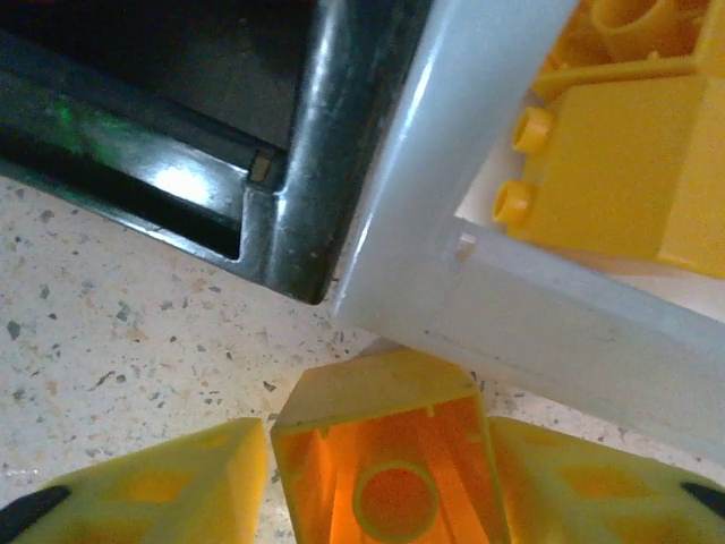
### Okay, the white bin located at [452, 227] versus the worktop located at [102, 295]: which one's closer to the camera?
The white bin.

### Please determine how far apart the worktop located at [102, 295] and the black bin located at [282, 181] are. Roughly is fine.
Roughly 0.07 m.

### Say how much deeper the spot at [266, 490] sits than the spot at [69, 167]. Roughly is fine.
Roughly 0.04 m.

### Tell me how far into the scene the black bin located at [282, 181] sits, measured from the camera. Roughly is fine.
Roughly 0.06 m.

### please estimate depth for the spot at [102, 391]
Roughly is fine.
Roughly 0.11 m.

